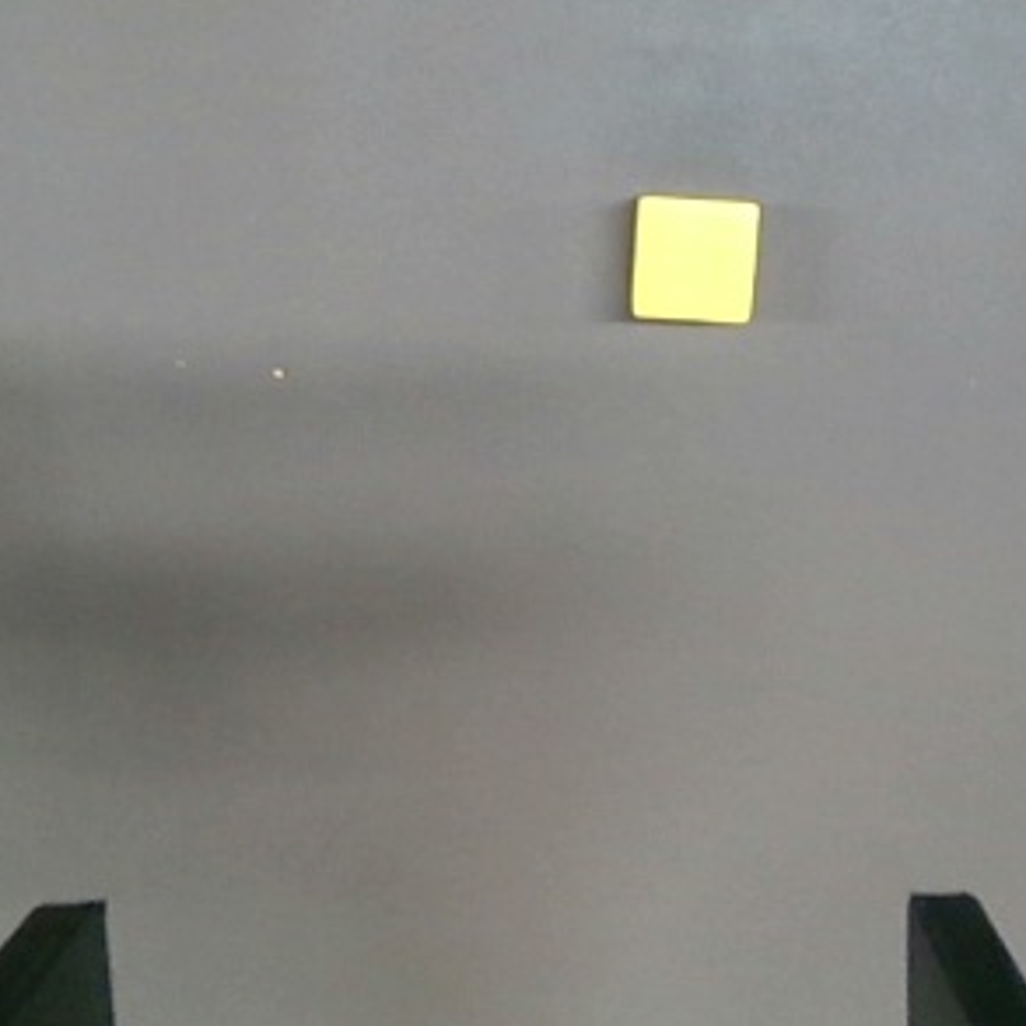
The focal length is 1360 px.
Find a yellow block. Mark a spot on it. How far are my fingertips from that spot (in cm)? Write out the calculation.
Where the fingertips would meet: at (511, 922), depth ≈ 16.4 cm
Yellow block: at (698, 239), depth ≈ 55.8 cm
Ahead = object depth - fingertip depth = 55.8 - 16.4 = 39.4 cm
Right of the fingertips ≈ 5.1 cm
Down from the fingertips ≈ -13.8 cm
Straight-line distance = √(ahead² + right² + down²) = √(39.4² + 5.1² + (-13.8)²) = 42.1 cm
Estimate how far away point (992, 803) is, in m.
0.647
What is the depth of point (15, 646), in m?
0.644
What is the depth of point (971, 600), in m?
0.628
